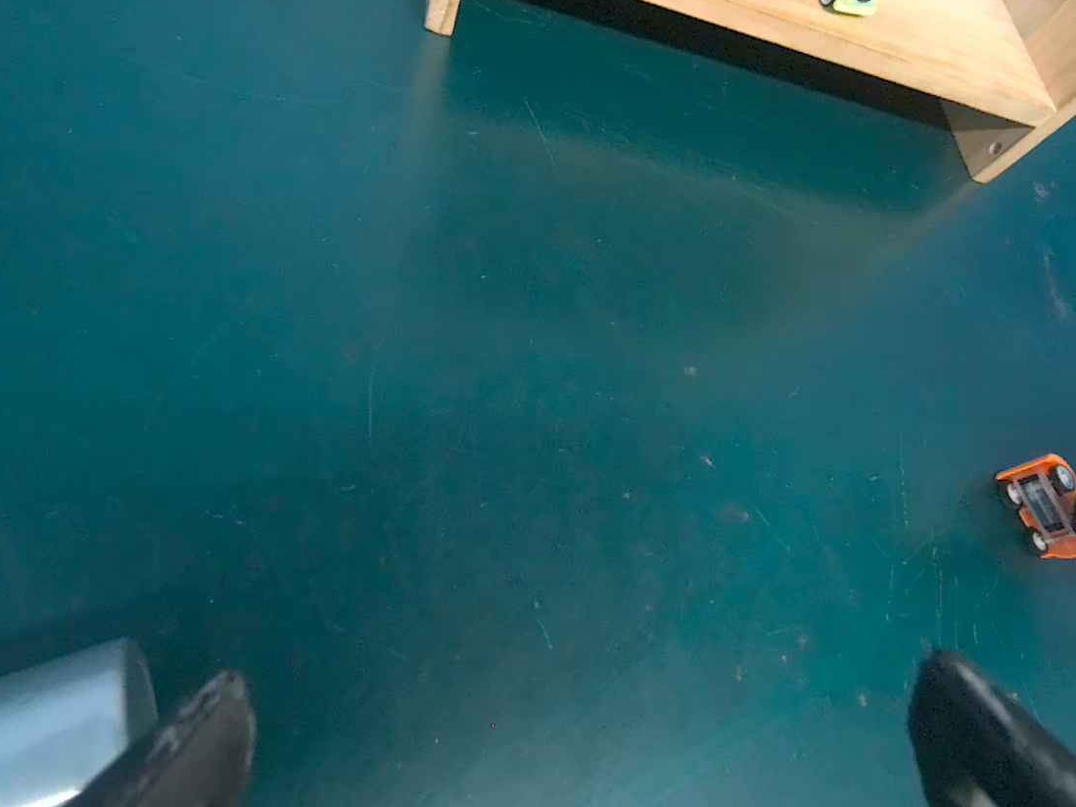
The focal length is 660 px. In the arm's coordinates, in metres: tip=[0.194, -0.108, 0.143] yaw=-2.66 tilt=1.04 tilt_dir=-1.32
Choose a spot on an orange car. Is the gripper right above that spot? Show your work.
Orange car: pixel (1037, 486)
Going straight down, the gripper lands at: (411, 714)
Gap right in the image ≈ 0.285 m
Gap up in the image ≈ 0.088 m
Image right, in the arm's axes = (cos(yaw), sin(yaw)) = (cos(-2.66), sin(-2.66)) = (-0.886, -0.463)
Image up, in the arm's axes = (-sin(yaw), cos(yaw)) = (0.463, -0.886)
Move = gap right * image right + gap up * image up = 0.285 * (-0.886, -0.463) + 0.088 * (0.463, -0.886) = (-0.212, -0.210) m
Goal = tip + move = (0.194, -0.108) + (-0.212, -0.210) = (-0.018, -0.318) m
Length of the move = sqrt((-0.212)^2 + (-0.210)^2) = 0.298 m
Lined up (within 0.02 m)? 0.298 >= 0.02, so no
